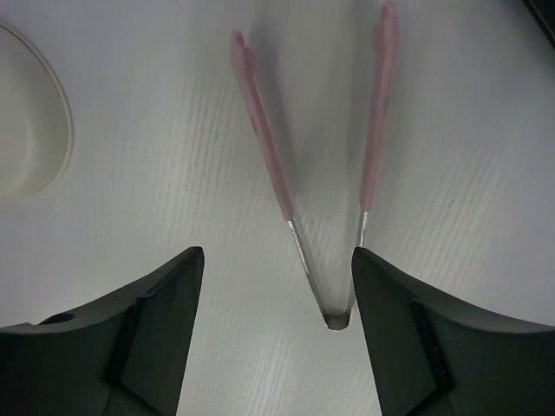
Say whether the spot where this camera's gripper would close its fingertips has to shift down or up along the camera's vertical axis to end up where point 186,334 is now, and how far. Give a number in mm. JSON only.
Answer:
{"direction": "down", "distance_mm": 26}

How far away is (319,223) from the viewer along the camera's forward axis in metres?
0.203

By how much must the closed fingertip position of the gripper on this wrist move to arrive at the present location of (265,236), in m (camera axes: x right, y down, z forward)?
(-0.008, -0.004, 0.060)

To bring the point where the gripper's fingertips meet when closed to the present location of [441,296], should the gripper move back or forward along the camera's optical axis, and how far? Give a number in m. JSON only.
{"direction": "back", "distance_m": 0.058}

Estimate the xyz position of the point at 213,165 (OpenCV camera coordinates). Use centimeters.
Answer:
(-3.9, -2.6, 19.6)

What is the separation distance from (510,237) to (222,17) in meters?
0.198

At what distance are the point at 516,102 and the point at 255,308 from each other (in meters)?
0.191

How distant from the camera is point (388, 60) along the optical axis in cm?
16.8

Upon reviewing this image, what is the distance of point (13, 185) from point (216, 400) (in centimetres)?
20.7

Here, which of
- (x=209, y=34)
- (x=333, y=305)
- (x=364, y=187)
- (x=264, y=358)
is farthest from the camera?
(x=264, y=358)

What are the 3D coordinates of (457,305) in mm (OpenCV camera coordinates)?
(44, 24, 85)

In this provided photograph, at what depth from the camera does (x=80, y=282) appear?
0.237 metres

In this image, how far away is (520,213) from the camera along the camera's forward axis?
188mm

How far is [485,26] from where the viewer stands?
0.158 metres

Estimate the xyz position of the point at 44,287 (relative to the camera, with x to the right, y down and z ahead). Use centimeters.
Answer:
(-17.0, 5.4, 24.1)

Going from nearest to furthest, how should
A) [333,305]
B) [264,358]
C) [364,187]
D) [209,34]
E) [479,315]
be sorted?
[479,315] → [209,34] → [364,187] → [333,305] → [264,358]

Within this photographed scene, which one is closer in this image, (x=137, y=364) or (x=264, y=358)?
(x=137, y=364)

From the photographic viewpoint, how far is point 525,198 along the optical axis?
0.185 m

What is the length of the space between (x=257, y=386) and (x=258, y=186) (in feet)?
0.514

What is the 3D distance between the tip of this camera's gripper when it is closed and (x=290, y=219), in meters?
0.057

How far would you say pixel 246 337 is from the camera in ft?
0.783

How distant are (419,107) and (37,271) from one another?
10.58 inches

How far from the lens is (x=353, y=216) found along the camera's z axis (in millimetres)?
199

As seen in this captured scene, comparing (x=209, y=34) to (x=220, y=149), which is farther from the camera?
(x=220, y=149)

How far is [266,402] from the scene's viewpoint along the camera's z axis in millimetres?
259

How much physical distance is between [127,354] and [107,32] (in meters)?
0.171
